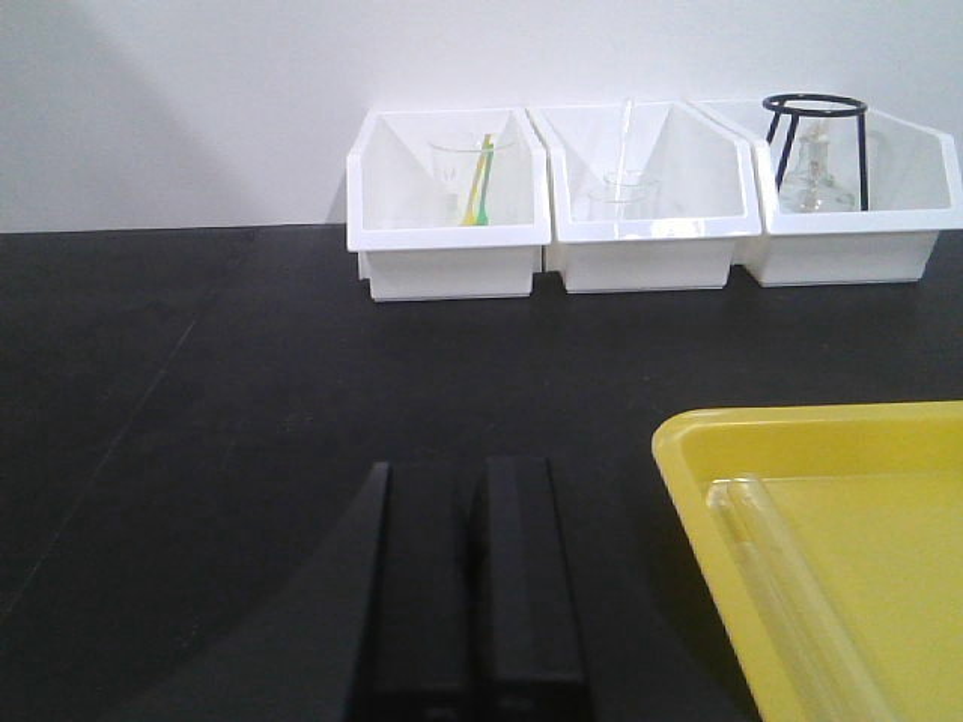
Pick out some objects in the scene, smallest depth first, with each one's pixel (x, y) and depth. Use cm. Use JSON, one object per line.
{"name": "yellow tray", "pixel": [826, 542], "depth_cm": 34.9}
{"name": "white plastic bin", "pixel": [914, 178], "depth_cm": 61.2}
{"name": "white plastic bin", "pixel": [698, 199], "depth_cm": 64.7}
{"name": "glass beaker", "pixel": [464, 161], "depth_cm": 73.9}
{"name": "white plastic bin", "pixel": [408, 172], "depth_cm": 74.5}

